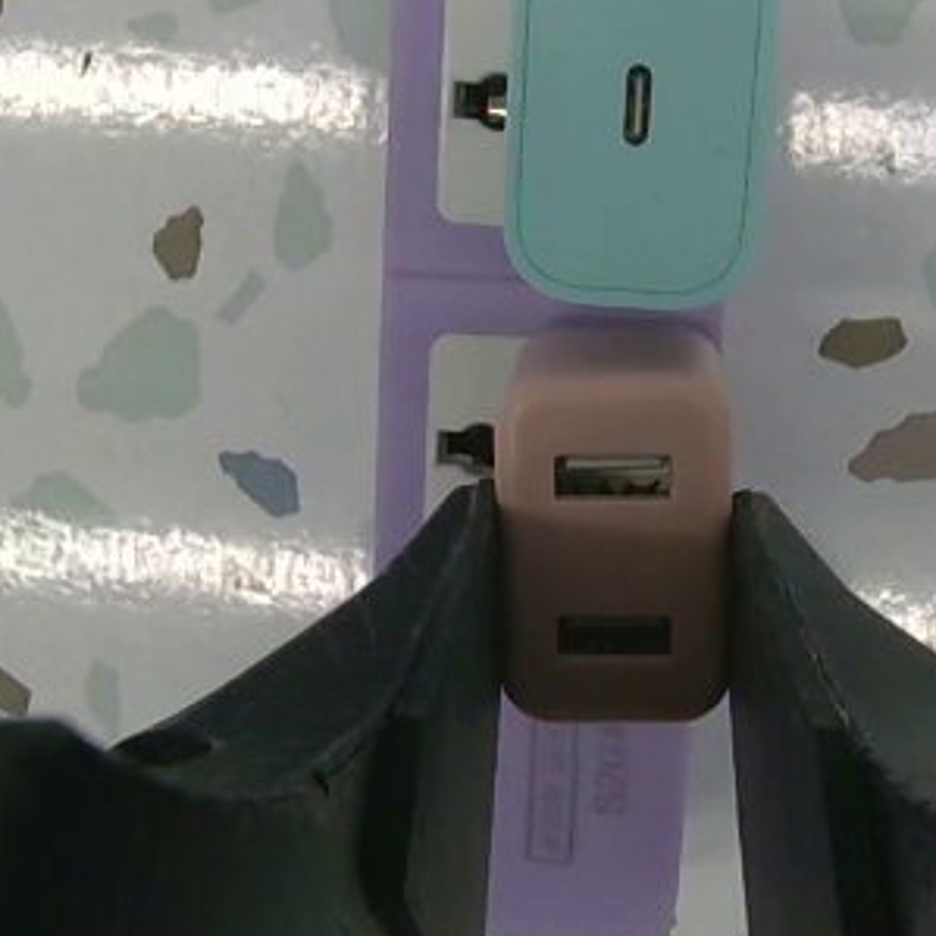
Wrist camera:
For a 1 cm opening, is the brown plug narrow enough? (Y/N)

N

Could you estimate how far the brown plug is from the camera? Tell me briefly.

Approximately 13.2 cm.

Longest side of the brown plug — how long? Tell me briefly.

around 4.4 cm

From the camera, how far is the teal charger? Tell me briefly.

Close to 12.7 cm.

